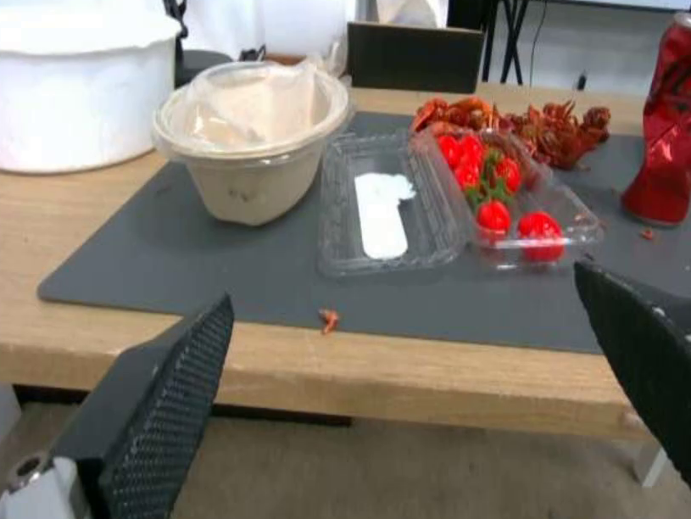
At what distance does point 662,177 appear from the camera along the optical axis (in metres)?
0.346

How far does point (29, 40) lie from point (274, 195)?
1.237 ft

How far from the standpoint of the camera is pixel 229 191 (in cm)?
30.9

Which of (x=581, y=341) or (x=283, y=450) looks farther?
(x=283, y=450)

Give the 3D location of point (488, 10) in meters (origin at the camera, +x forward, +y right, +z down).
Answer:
(2.041, 0.726, -0.947)

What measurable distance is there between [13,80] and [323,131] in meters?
0.267

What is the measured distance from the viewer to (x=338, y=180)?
0.397 m

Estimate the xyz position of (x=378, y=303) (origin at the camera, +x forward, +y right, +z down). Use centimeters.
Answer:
(27.1, 2.2, 2.1)

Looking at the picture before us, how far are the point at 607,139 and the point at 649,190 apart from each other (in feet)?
0.737

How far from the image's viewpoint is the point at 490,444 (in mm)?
1154

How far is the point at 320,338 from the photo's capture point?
0.247 meters

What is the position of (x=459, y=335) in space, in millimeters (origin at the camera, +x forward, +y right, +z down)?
(249, 69, 35)

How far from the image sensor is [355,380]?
8.86 inches

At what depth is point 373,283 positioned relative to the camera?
286mm

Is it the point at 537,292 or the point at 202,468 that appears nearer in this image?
the point at 537,292

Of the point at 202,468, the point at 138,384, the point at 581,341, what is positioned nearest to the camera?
the point at 138,384

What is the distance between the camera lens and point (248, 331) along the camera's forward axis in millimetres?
252

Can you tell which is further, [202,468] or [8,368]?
[202,468]

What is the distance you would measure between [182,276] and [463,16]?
8.028 ft

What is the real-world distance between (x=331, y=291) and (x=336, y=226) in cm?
6.5

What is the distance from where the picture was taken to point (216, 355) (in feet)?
0.351

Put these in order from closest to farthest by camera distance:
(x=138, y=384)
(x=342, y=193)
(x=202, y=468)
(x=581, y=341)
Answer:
(x=138, y=384) → (x=581, y=341) → (x=342, y=193) → (x=202, y=468)

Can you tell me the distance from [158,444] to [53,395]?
4.741 ft
